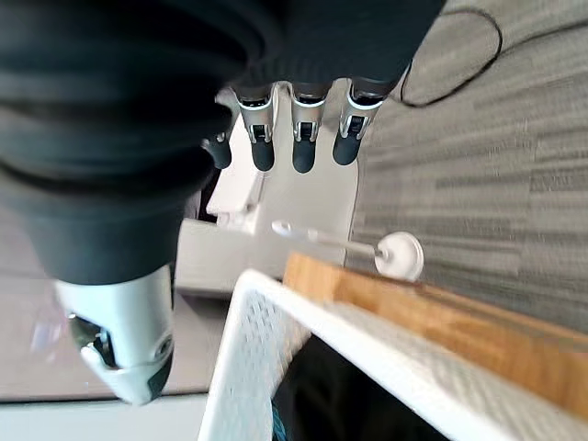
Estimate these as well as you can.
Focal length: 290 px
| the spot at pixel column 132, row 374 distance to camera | 0.07 metres |
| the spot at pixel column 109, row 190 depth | 0.05 metres |
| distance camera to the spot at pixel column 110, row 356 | 0.06 metres |
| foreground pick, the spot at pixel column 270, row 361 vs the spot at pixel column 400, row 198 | the spot at pixel column 270, row 361 |
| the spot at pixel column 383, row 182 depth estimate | 0.97 metres |
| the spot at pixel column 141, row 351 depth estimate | 0.07 metres |
